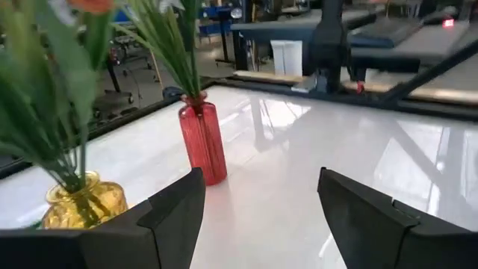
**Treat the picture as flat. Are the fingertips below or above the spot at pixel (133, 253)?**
The fingertips appear above the spot at pixel (133, 253) in the picture.

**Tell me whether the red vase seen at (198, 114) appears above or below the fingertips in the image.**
The red vase seen at (198, 114) appears above the fingertips in the image.

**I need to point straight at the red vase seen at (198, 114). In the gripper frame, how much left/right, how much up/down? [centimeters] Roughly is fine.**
Shift 7 centimeters left and 3 centimeters down.

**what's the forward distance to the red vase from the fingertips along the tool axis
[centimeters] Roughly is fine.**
Roughly 22 centimeters.

